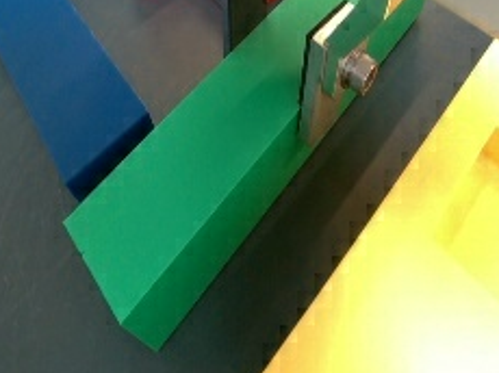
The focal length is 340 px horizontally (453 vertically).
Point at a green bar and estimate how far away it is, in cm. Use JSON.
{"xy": [157, 230], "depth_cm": 10.9}
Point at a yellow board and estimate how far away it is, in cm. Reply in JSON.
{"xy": [430, 319], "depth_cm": 8.2}
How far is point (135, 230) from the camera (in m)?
0.109
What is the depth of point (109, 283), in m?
0.103
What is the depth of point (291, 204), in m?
0.156
